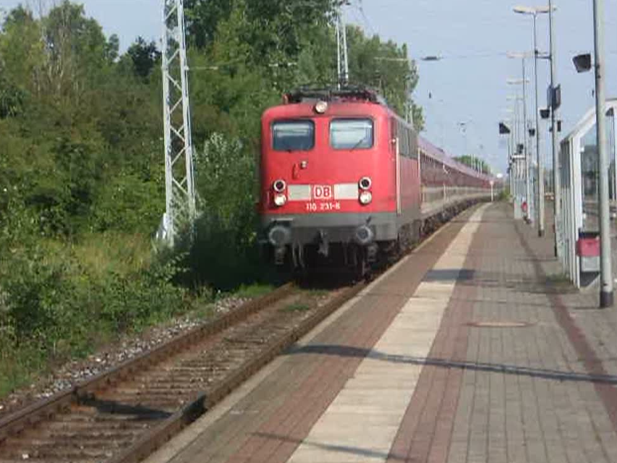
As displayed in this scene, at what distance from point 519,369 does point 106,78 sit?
5473 centimetres

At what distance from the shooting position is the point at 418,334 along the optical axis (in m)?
16.0

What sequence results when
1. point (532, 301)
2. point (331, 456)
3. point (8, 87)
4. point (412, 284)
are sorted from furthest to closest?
point (8, 87) > point (412, 284) > point (532, 301) > point (331, 456)

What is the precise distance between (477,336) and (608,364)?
2.93 m

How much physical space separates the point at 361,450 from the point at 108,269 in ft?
50.8

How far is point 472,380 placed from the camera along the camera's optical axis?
12194 millimetres

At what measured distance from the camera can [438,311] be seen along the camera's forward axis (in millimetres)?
18764

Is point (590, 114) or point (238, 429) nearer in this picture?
point (238, 429)

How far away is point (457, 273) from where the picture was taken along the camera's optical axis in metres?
26.3

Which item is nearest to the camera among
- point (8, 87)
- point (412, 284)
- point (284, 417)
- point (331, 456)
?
point (331, 456)

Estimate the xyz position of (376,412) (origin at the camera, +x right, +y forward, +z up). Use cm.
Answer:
(57, 1058, -151)

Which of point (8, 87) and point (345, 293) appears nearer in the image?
point (345, 293)

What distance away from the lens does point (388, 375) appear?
495 inches

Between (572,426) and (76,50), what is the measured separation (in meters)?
65.7

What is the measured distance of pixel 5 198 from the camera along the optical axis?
20.5m

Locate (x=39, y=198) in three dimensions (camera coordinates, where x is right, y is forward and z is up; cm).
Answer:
(-768, 3600, 93)

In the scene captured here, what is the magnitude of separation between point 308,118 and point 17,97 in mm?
21845

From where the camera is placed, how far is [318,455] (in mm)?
8897

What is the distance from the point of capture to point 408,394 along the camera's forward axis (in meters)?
11.4

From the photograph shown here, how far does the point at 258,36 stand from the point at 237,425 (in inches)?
2023

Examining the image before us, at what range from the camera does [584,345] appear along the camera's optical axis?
1456cm

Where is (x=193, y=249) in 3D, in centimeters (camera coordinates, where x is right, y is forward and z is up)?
(-236, 2583, -37)

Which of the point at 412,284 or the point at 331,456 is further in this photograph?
the point at 412,284
